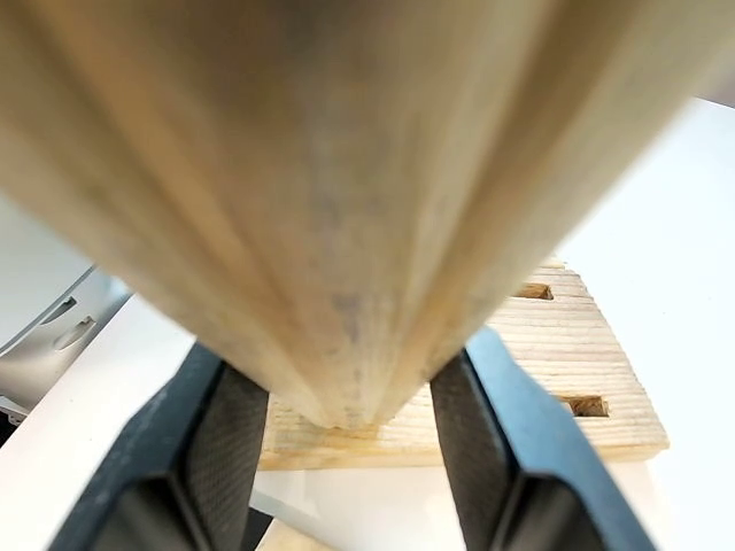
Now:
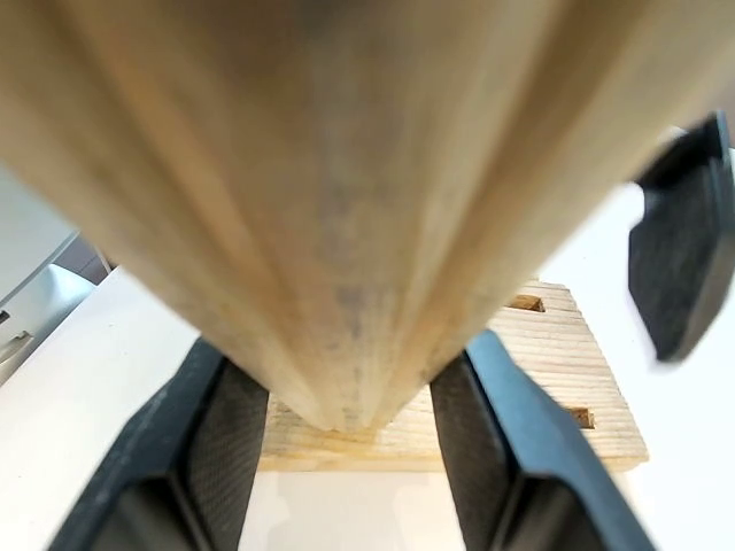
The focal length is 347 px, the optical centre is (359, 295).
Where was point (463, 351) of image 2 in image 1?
on the gripper
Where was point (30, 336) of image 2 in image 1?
[93, 322]
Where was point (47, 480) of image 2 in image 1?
hidden
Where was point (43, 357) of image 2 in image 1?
[105, 338]
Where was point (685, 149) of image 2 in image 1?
hidden
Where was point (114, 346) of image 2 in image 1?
[166, 325]
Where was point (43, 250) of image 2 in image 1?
hidden
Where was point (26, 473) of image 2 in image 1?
[98, 435]
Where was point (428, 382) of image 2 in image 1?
on the gripper
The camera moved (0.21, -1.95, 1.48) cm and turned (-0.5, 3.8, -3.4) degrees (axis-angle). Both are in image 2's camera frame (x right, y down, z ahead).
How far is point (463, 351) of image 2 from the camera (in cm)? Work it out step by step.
Same point in image 1: it moves with the camera, so can't triangulate
Estimated depth ~ 7.0 cm
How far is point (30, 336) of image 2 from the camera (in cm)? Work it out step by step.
Same point in image 1: (93, 322)
Lens distortion: small
Without the rotation = (93, 322) rotated by (0.5, -3.8, 3.4) degrees = (53, 303)
Disparity in y = 303 - 336 = -33 px
Pixels from centre = 303 - 295 = 8 px
Depth = (focal length * move down - pixels from centre * move ahead) / disparity = (347 * (-1.95) - 8 * 1.48) / (-33) = (-676.65 - 11.84) / (-33) = -688.49 / (-33) = 20.9 cm
